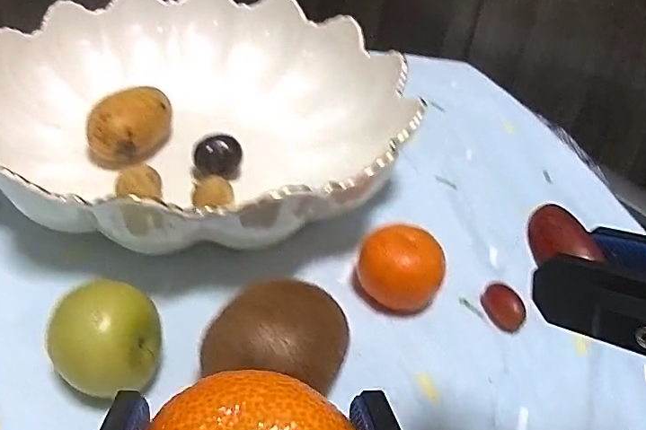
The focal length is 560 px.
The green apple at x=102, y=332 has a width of 5cm.
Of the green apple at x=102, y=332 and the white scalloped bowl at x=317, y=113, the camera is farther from the white scalloped bowl.
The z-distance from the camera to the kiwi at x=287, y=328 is 20cm.
